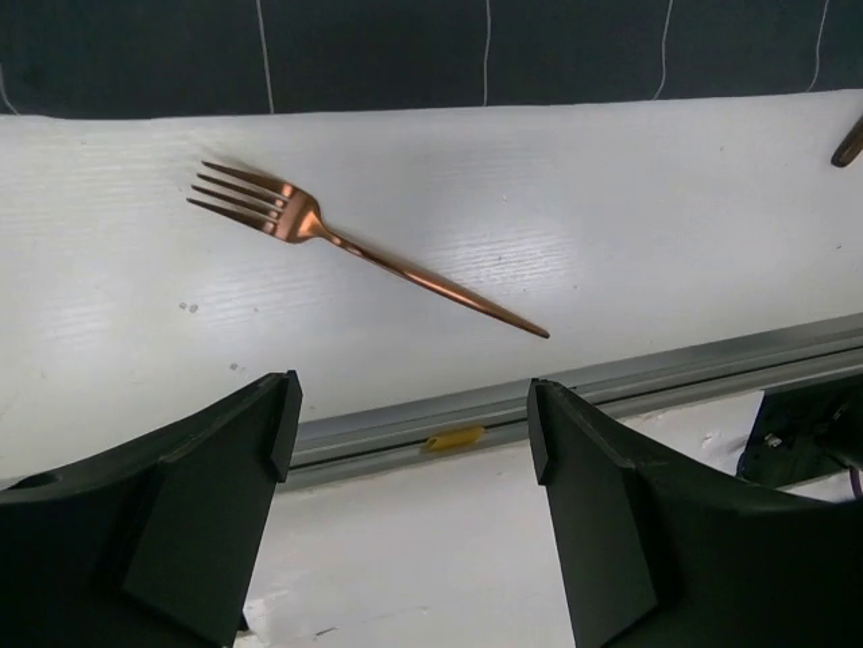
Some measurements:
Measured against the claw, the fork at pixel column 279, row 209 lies left.
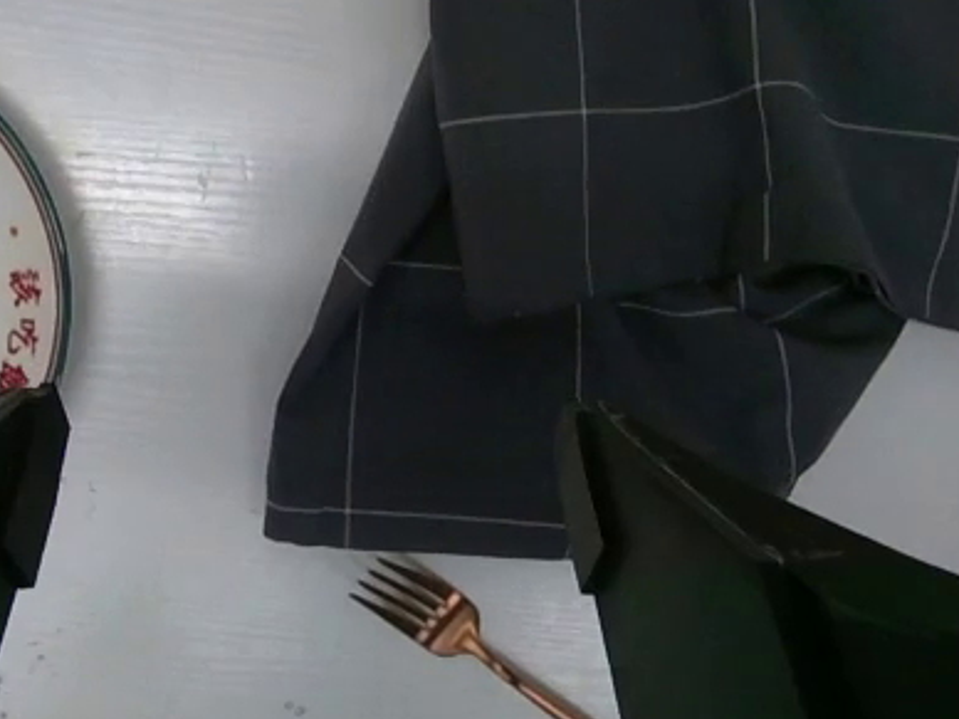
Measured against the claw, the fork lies right.
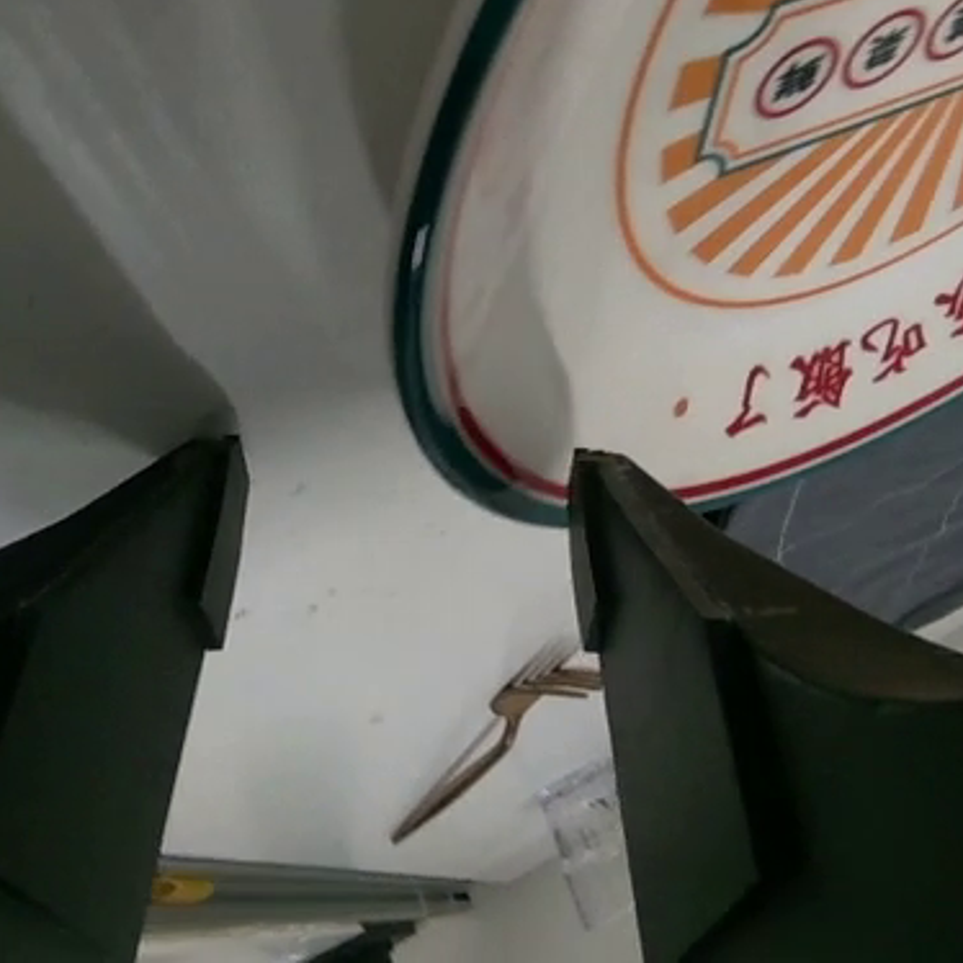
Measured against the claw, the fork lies right.
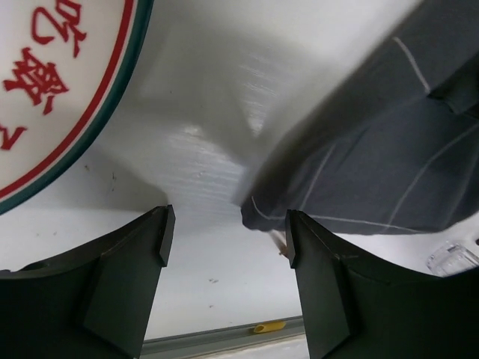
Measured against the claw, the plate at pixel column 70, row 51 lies left.
